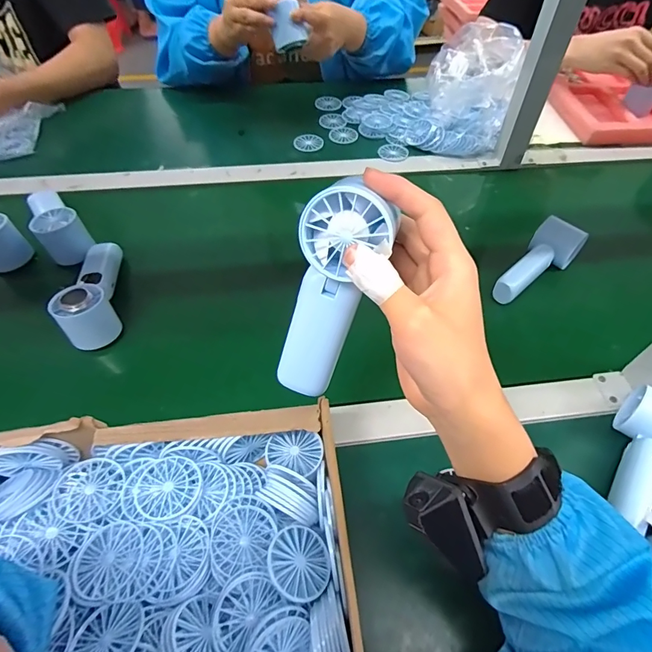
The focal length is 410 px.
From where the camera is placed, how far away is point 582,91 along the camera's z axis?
783mm

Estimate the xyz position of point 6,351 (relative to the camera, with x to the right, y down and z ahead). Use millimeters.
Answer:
(-757, 61, 1027)

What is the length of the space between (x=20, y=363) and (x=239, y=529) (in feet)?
3.347

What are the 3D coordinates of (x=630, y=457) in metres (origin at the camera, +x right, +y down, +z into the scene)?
(0.283, 0.122, 0.365)

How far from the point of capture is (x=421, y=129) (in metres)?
0.711

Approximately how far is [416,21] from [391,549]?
0.930 meters

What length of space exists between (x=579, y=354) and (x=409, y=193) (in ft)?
1.292

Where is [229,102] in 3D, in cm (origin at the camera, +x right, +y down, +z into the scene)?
(-19.9, -46.9, 88.2)

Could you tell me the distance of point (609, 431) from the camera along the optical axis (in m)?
0.408

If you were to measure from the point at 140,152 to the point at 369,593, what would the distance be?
93.4 centimetres

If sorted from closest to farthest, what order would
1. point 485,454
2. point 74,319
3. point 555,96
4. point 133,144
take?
point 485,454
point 74,319
point 555,96
point 133,144

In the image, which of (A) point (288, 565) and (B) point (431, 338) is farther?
(A) point (288, 565)

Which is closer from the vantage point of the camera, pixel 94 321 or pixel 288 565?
pixel 288 565

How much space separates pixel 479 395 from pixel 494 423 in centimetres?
2.2

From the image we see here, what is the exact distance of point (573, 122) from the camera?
0.723m

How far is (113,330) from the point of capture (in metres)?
0.478

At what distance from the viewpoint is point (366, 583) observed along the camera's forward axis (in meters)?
0.350

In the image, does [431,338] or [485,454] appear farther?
[485,454]

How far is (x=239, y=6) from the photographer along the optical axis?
633 millimetres

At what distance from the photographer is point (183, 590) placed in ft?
0.967

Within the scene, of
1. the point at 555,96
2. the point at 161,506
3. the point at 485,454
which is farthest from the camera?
the point at 555,96

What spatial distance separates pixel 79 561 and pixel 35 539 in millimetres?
38

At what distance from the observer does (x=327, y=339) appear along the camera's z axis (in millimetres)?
282
